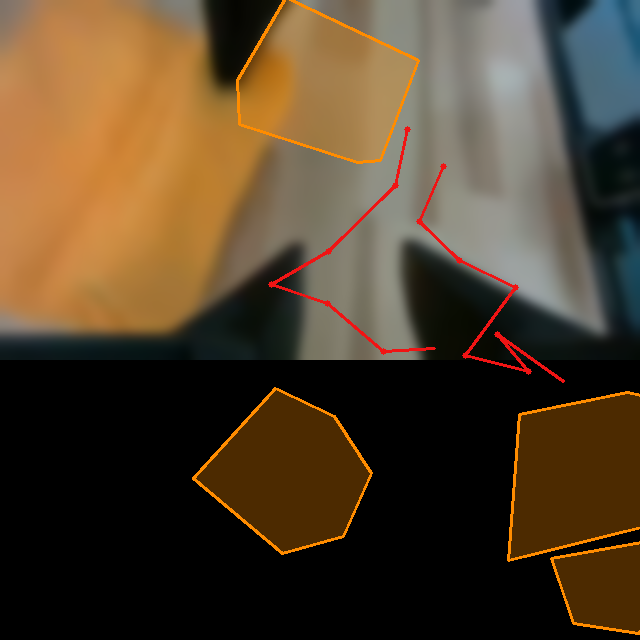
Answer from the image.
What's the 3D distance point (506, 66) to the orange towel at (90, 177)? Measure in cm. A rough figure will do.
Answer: 27
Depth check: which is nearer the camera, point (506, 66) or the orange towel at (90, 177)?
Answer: orange towel at (90, 177)
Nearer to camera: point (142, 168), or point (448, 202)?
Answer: point (142, 168)
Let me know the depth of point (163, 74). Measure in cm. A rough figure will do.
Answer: 19
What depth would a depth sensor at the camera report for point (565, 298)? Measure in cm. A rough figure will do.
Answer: 21
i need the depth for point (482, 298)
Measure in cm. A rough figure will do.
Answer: 7
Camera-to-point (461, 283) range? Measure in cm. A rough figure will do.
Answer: 8
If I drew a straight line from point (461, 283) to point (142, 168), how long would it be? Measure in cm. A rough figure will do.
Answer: 15
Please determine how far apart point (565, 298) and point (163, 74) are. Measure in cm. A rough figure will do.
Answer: 25
